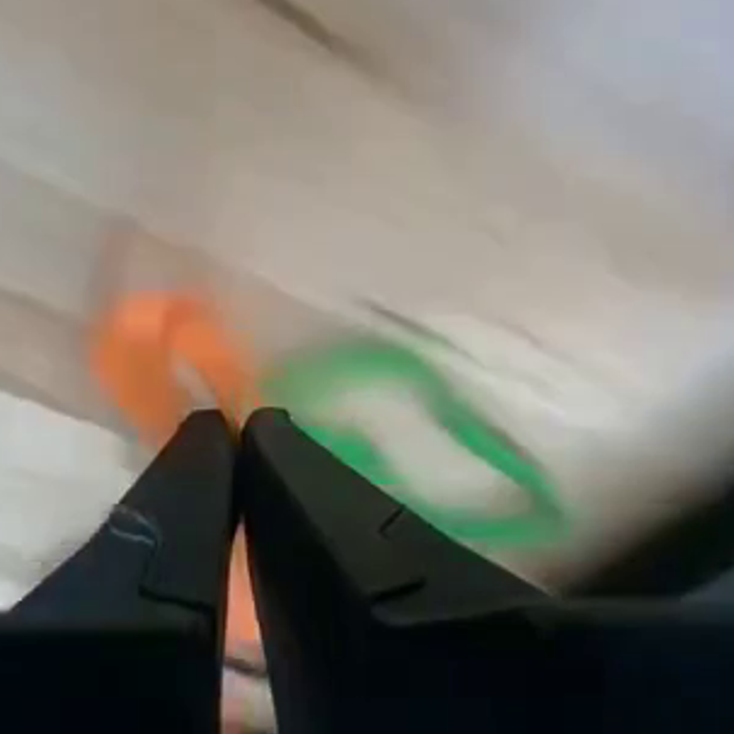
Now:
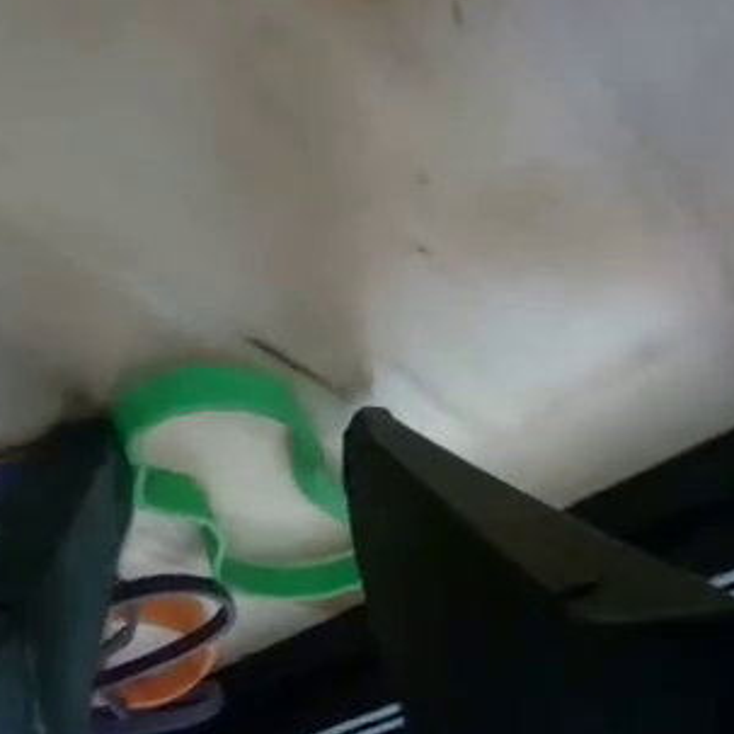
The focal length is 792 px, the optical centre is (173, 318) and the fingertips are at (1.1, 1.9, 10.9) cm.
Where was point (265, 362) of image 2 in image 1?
[398, 331]
